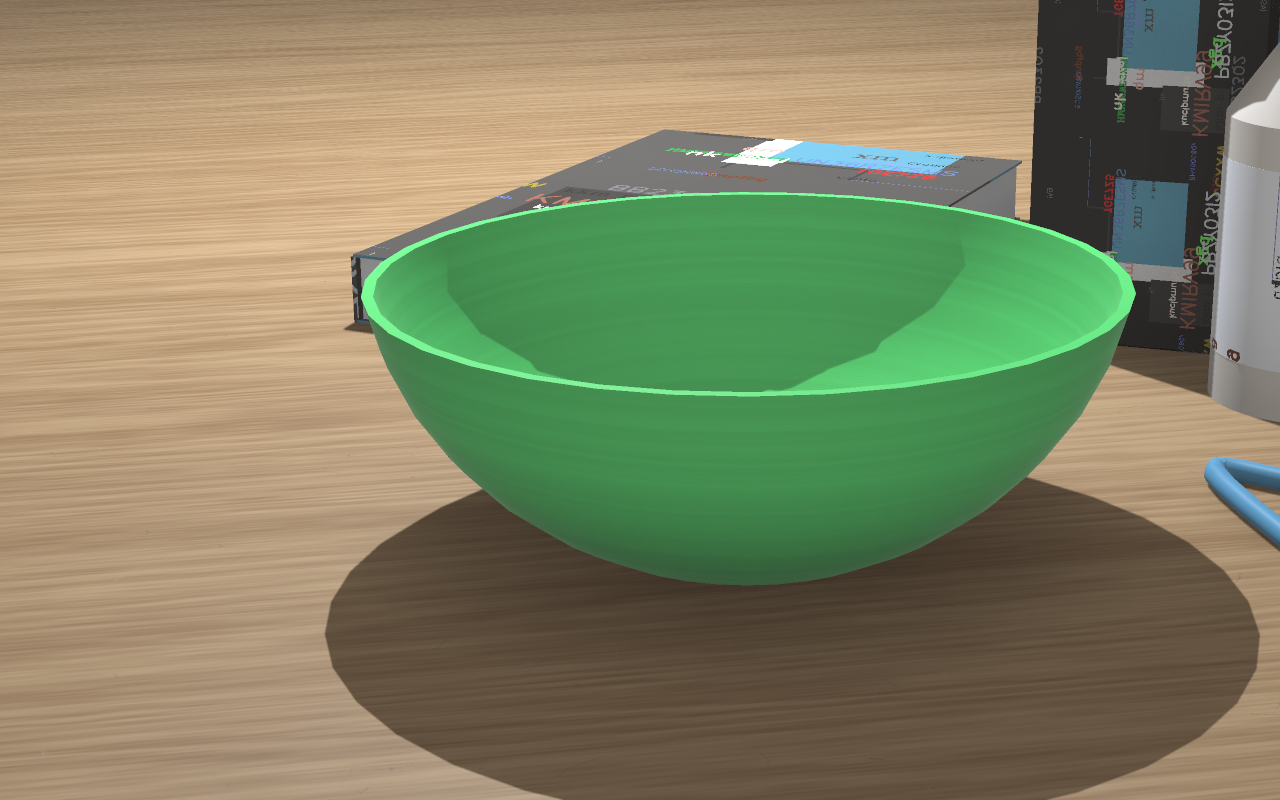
[INFO] the point at (544,373) camera range (mm): 622
[INFO] Euclidean distance the bowl seen at (748,331) to the point at (1081,370) (mm): 153
[INFO] measured distance the point at (1239,457) to the point at (32,617) (mm): 328
